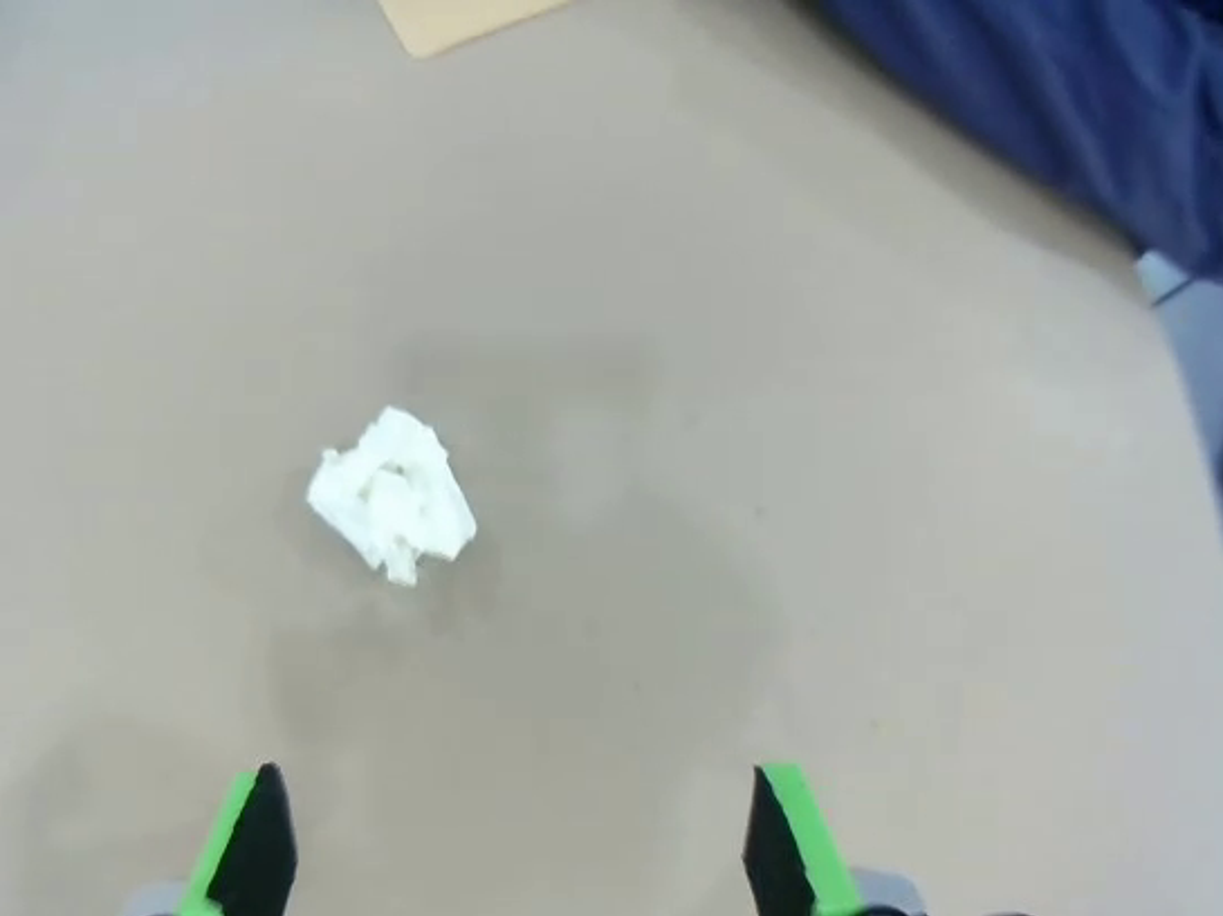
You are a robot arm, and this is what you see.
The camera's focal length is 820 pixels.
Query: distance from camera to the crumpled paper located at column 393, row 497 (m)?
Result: That's 0.245 m.
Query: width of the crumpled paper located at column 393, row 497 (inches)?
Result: That'd be about 1.5 in.
